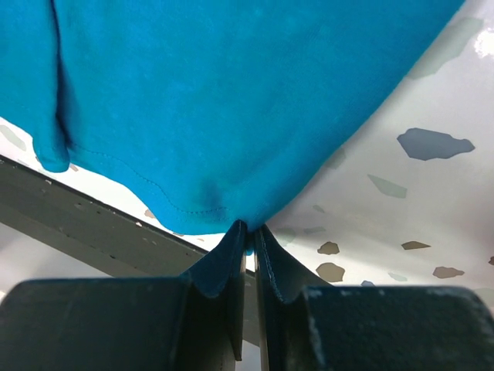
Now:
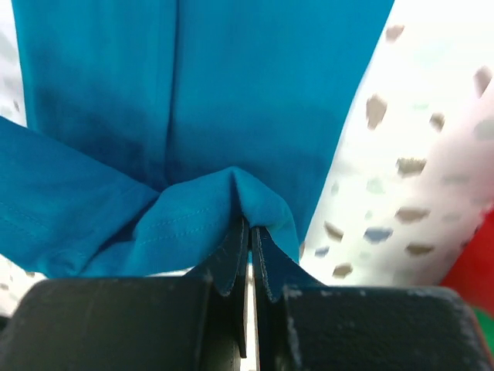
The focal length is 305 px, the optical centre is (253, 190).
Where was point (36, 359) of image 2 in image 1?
on the gripper
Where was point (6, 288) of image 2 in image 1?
out of view
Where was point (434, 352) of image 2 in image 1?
on the gripper
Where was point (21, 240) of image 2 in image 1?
out of view
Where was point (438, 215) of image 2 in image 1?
out of view
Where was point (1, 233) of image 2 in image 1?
out of view
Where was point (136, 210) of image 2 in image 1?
out of view
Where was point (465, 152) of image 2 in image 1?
out of view
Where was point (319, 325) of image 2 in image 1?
on the gripper
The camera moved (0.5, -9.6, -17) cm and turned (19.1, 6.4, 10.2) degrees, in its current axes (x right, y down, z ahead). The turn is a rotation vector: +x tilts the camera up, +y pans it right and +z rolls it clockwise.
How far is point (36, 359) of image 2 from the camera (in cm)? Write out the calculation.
In image 1: it moves with the camera, so can't triangulate
Depth ≈ 2.9 cm
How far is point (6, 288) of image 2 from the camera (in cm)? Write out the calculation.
In image 1: out of view, so can't triangulate
Depth ≈ 31.9 cm
